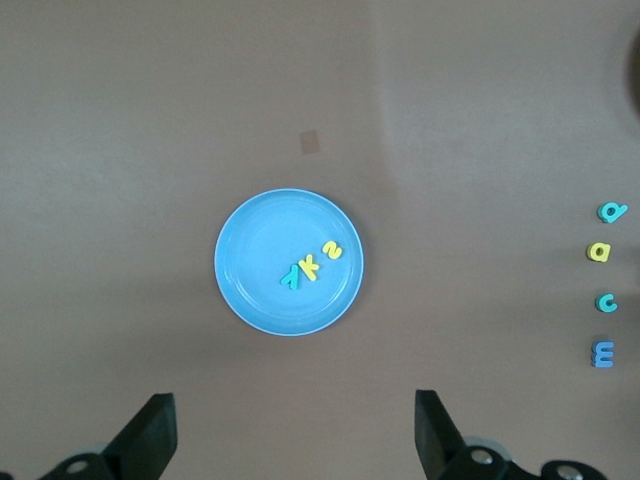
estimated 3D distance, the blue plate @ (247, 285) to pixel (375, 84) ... 32 cm.
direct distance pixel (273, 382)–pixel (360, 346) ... 14 cm.
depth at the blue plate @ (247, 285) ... 55 cm.
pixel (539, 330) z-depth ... 55 cm.
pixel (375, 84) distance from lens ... 53 cm.
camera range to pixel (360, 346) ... 57 cm.
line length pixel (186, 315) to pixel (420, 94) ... 44 cm.
